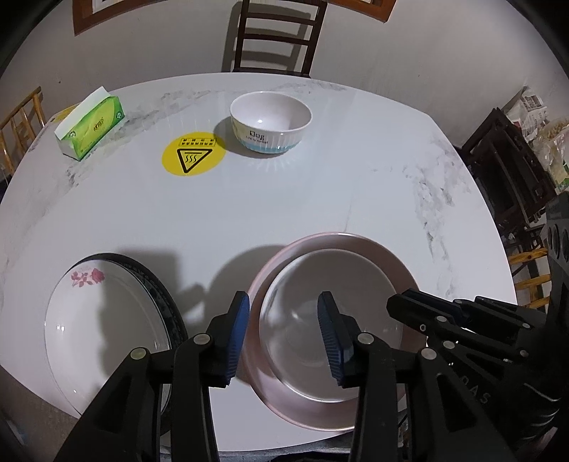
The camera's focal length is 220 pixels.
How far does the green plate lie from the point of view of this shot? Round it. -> I can't answer that: there isn't a green plate in the photo.
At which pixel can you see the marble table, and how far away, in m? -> x=320, y=199, 0.28 metres
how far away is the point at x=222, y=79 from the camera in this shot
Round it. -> That's 0.40 metres.
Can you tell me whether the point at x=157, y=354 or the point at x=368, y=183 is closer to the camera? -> The point at x=157, y=354, it seems.
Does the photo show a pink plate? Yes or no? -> yes
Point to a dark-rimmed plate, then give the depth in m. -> x=167, y=295, 0.17 metres
